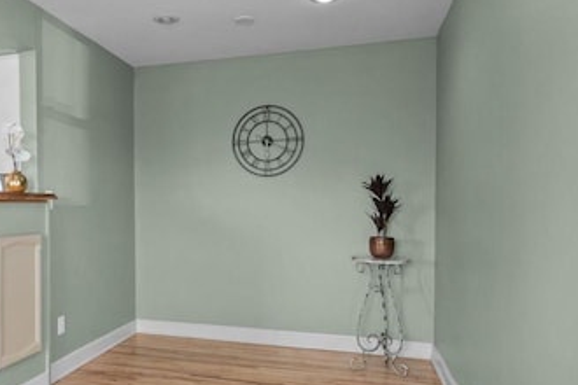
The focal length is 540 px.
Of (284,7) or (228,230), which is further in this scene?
(228,230)

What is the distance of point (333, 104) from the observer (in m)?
4.31

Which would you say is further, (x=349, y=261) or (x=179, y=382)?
(x=349, y=261)

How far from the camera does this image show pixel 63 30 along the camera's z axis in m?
3.37

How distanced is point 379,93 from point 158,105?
5.91 ft

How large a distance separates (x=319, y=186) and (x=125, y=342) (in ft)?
6.58

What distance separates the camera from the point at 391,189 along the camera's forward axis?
425 cm

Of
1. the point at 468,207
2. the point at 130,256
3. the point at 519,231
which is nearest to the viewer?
the point at 519,231

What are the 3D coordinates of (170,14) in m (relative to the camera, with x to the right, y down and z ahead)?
(-0.77, -1.15, 3.37)

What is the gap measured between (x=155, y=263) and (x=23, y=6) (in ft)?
7.80

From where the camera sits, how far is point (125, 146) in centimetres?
433

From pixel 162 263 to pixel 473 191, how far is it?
8.64 feet

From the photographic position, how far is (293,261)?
4343mm

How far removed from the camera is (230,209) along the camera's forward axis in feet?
14.6

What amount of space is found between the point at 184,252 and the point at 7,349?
1.97 m

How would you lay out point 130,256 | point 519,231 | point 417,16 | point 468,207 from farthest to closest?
1. point 130,256
2. point 417,16
3. point 468,207
4. point 519,231

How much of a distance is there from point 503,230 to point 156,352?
2649 mm

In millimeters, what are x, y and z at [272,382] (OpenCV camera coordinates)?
(-126, 1210, 3444)

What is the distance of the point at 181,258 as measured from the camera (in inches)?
177

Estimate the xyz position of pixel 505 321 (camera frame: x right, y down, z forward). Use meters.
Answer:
(0.84, 0.52, 2.36)

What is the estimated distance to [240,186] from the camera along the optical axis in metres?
4.43

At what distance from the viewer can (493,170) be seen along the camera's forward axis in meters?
2.53

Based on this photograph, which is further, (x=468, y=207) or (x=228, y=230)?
(x=228, y=230)
